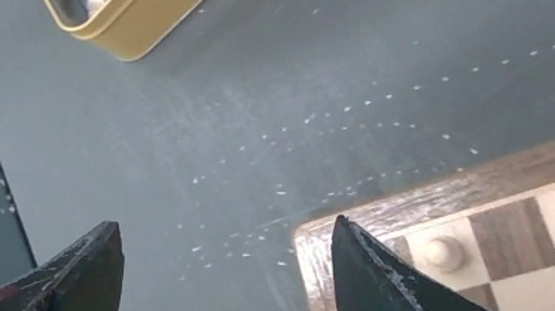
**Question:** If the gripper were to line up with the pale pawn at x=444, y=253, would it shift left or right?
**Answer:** right

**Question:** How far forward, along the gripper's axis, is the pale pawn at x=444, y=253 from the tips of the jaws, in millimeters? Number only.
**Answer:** 58

